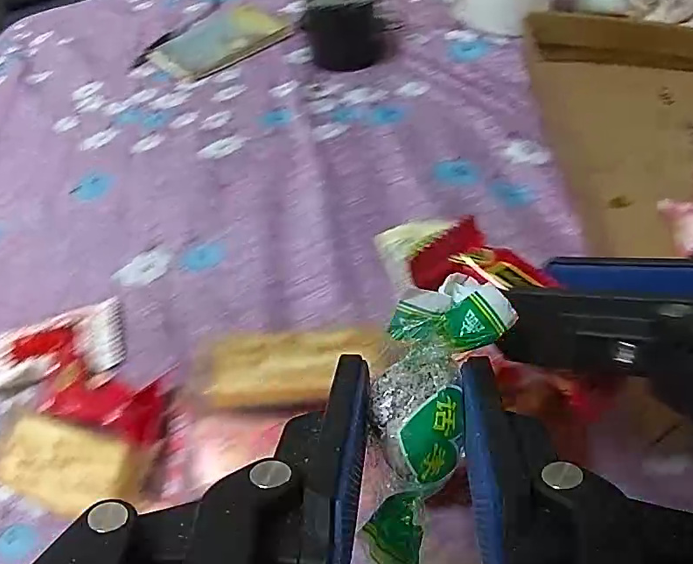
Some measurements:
please estimate depth for point <37, 129>
(Unit: centimeters) -> 37.3
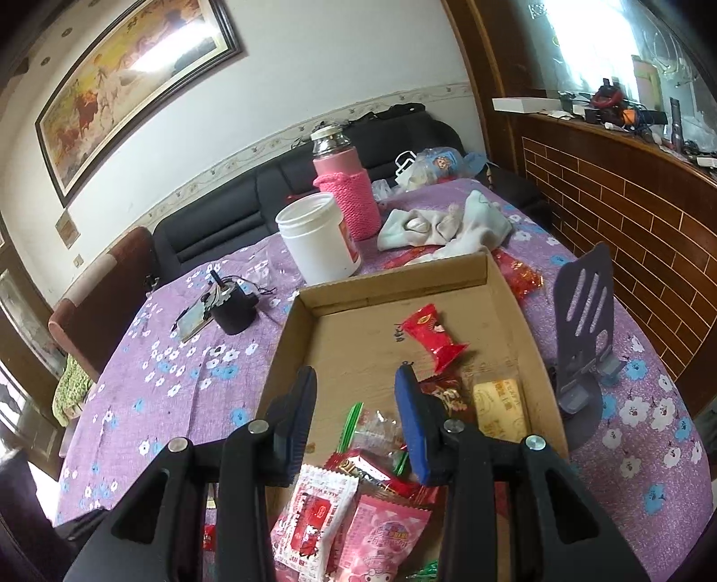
please estimate depth for point <215, 405>
(Unit: centimeters) -> 26.6
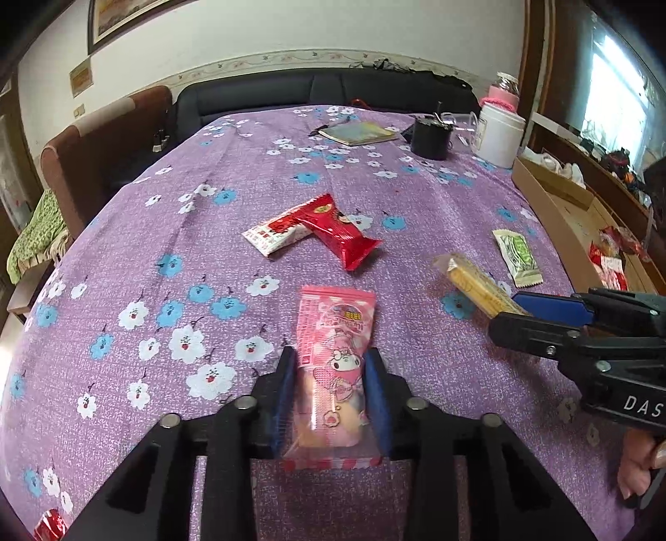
please estimate depth for point <229, 247>
(Unit: centimeters) -> 18.2
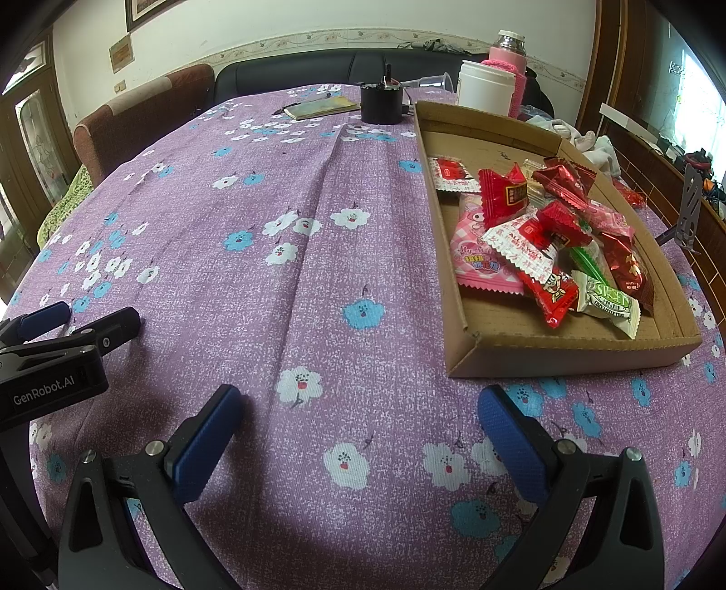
please estimate depth for point <383, 519>
(Unit: centimeters) -> 8.1
